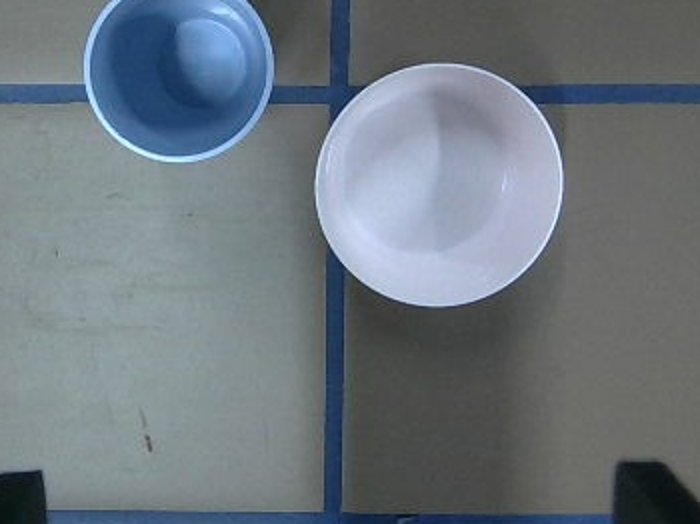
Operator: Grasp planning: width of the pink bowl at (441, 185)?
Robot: approximately 0.119 metres
